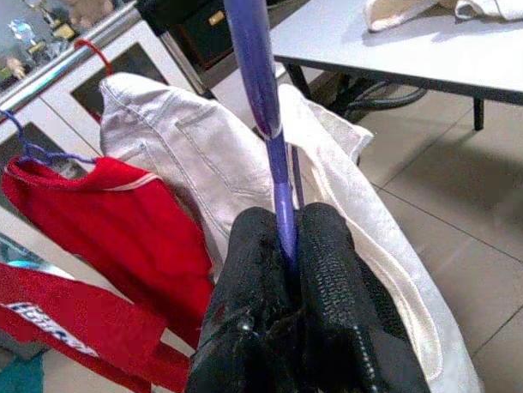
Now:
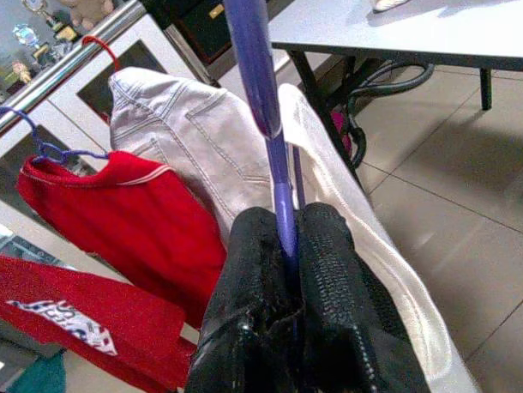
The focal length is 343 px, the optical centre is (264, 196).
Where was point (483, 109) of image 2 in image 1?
[476, 129]
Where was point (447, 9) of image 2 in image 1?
[441, 35]
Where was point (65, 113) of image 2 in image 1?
[58, 112]
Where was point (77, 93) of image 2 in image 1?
[71, 93]
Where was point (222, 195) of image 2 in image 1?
[209, 205]
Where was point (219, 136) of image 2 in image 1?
[208, 146]
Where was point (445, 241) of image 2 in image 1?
[432, 259]
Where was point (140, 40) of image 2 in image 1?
[137, 43]
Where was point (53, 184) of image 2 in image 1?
[37, 185]
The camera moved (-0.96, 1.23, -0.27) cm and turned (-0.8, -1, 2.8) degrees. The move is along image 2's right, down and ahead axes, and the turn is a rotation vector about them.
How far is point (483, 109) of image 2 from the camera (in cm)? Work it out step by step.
In image 1: (476, 129)
Lens distortion: small
Corrected for the turn = (476, 129) rotated by (0.8, 1, -2.8) degrees = (481, 113)
Shift in y = 113 - 109 = 4 px, too small to triangulate
Estimated depth ≈ 114.4 cm
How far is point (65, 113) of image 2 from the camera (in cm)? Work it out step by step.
In image 1: (58, 112)
Lens distortion: small
Corrected for the turn = (58, 112) rotated by (0.8, 1, -2.8) degrees = (61, 118)
Shift in y = 118 - 113 = 5 px, too small to triangulate
Estimated depth ≈ 95.2 cm
